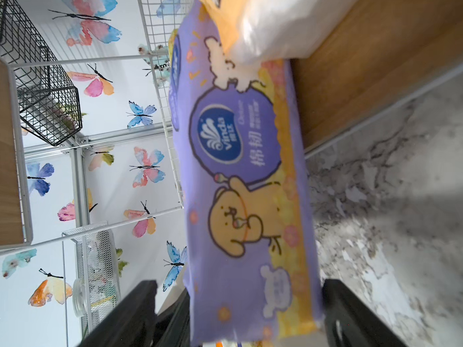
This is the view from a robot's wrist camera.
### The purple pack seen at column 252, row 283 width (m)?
0.051 meters

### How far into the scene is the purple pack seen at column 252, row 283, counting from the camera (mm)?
82 millimeters

